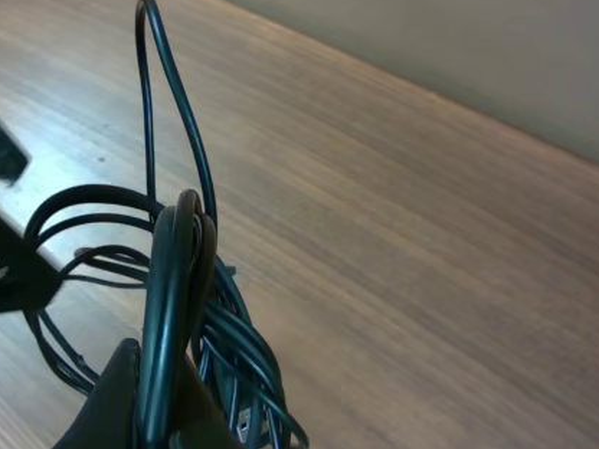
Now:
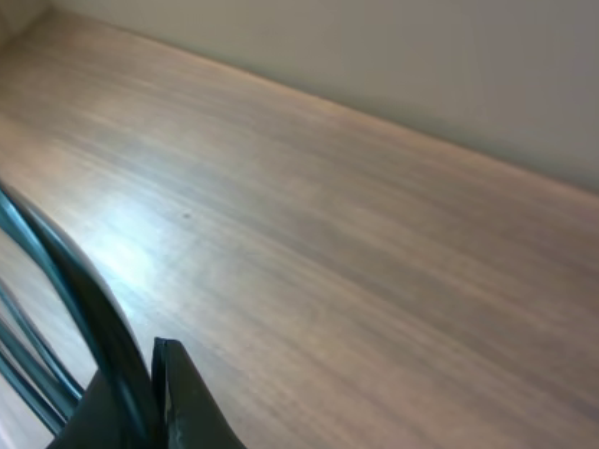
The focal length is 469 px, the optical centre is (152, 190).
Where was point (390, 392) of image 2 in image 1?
[325, 368]
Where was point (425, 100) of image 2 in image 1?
[385, 27]
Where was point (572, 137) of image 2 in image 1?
[540, 81]
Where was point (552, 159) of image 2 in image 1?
[511, 104]
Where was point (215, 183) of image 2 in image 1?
[137, 119]
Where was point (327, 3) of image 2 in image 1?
out of view
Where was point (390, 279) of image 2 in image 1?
[332, 240]
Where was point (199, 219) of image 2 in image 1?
[117, 163]
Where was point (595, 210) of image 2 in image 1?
[546, 164]
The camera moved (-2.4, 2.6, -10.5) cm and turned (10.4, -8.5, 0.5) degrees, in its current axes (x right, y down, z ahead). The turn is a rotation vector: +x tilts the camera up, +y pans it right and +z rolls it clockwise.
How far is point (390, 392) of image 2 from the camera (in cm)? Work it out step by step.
Same point in image 1: (325, 368)
Lens distortion: small
With the camera's turn undone = (325, 368) rotated by (-10.4, 8.5, -0.5) degrees = (434, 490)
Disparity in y = 490 - 392 = 98 px
Pixels from centre = 490 - 190 = 300 px
Depth = (focal length × move down - pixels from centre × move ahead) / disparity = (469 × 2.6 - 300 × (-10.5)) / 98 = (1219.4 - (-3150)) / 98 = 4369.4 / 98 = 44.6 cm
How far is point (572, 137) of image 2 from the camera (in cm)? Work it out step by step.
Same point in image 1: (540, 81)
Lens distortion: too large to triangulate
Depth by eye ≈ 48.9 cm
